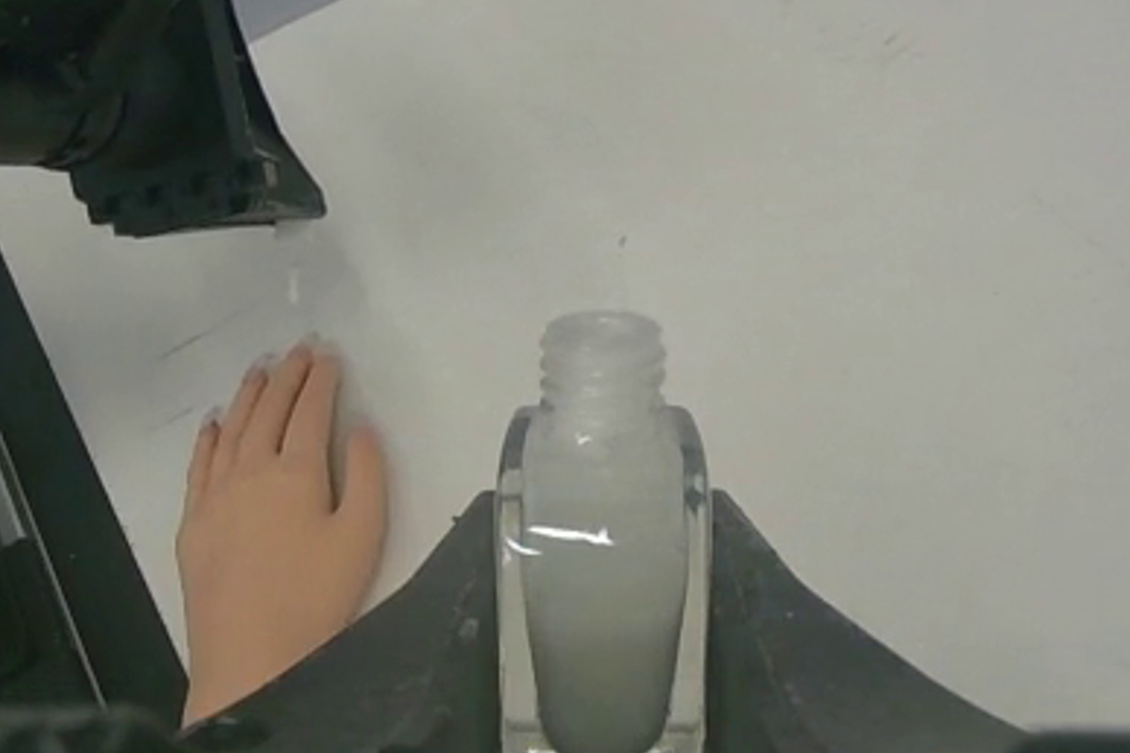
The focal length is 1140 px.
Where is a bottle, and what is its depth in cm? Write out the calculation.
Location: (602, 456)
Edges: (524, 535), (687, 535)
Size in pixels = 687 - 524 = 163 px
Actual size ≈ 1.6 cm
Distance = focal length × actual size / size in pixels = 1140 × 1.6 / 163 = 11.2 cm
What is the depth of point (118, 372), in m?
0.563
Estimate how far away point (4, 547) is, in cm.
50.4
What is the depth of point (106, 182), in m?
0.420
